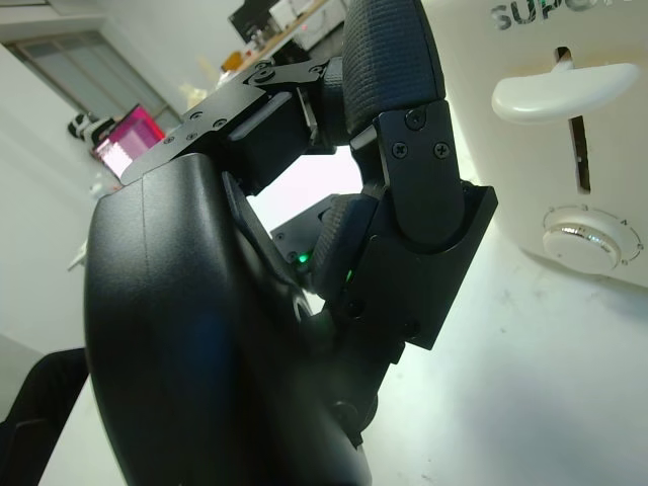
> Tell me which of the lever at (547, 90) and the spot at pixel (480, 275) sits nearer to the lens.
the lever at (547, 90)
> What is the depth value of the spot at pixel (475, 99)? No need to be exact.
13 cm
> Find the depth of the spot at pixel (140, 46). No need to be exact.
364 cm
